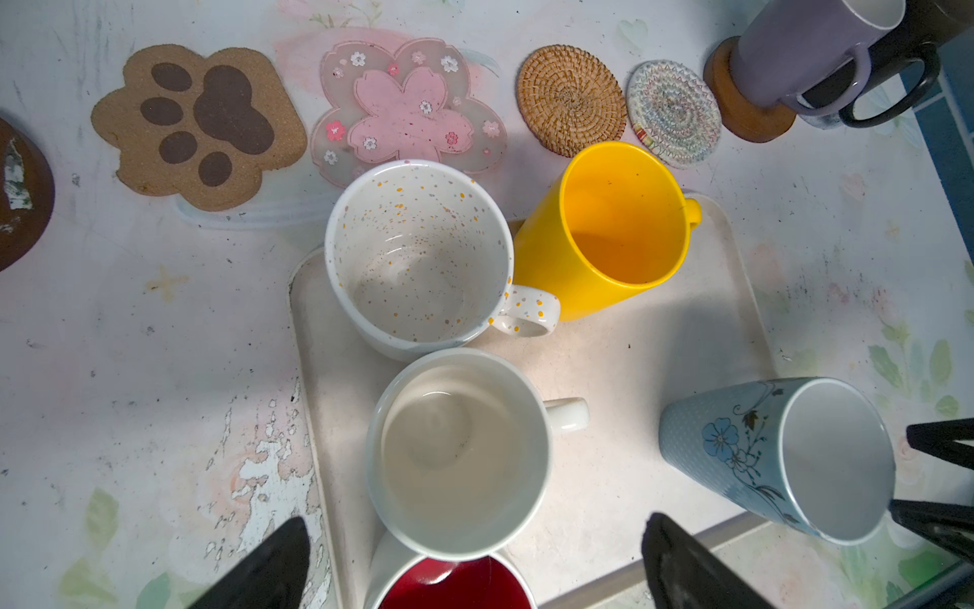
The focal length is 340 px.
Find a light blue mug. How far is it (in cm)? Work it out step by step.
Pixel: (830, 466)
Edges: (756, 513), (805, 378)
Span in the image = √((805 - 756)² + (513 - 378)²) = 144 px
Real span ≈ 7.9 cm
Depth = focal length · real span / span in the image = 340 · 7.9 / 144 = 18.7 cm
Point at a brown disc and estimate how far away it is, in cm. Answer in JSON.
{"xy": [569, 94], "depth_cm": 31.1}
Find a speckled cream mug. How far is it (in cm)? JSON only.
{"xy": [417, 233], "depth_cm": 23.4}
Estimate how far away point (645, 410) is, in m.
0.28
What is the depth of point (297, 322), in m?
0.23
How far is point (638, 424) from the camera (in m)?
0.28
